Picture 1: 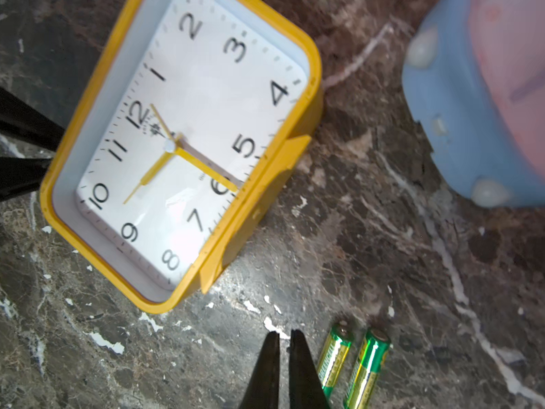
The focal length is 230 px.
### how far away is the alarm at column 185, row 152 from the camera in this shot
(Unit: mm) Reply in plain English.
I'd say 123 mm.

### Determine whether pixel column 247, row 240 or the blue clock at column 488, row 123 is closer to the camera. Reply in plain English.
The blue clock at column 488, row 123 is closer.

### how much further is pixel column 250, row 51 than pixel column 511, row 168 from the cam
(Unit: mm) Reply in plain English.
Close to 38 mm.

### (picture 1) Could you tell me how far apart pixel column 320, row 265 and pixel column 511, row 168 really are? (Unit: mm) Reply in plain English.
Around 96 mm, point to point.

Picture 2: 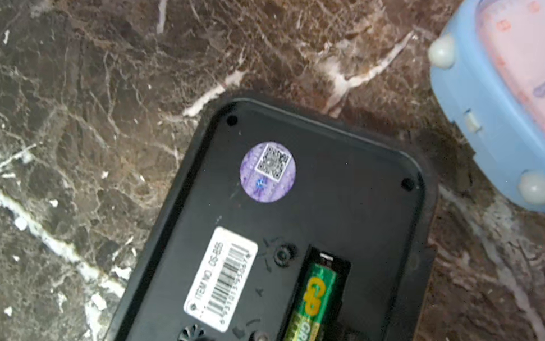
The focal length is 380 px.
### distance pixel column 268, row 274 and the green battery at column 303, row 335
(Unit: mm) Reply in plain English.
The distance is about 23 mm.

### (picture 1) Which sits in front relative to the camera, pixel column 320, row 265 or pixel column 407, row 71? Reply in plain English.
I'd say pixel column 407, row 71.

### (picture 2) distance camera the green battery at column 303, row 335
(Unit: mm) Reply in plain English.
140 mm or so.

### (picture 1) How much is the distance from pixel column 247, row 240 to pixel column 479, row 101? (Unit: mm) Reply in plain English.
roughly 126 mm

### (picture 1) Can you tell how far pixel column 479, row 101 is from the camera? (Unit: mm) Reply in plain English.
Around 76 mm.

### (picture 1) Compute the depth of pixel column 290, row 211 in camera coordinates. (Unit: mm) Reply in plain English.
Approximately 143 mm.

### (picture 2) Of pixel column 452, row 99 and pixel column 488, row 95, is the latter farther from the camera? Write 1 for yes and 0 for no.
0

